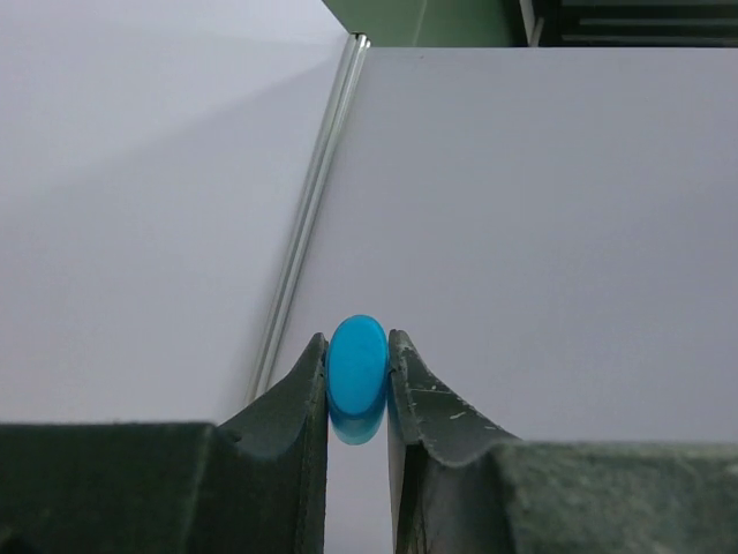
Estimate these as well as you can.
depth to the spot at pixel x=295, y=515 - 8.3 centimeters
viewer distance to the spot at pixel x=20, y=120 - 49.0 centimeters
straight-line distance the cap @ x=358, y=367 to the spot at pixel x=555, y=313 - 69.6 centimeters
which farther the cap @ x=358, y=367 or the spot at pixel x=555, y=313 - The spot at pixel x=555, y=313
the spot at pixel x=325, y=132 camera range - 92.6 centimeters
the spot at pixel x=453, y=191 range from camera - 85.0 centimeters
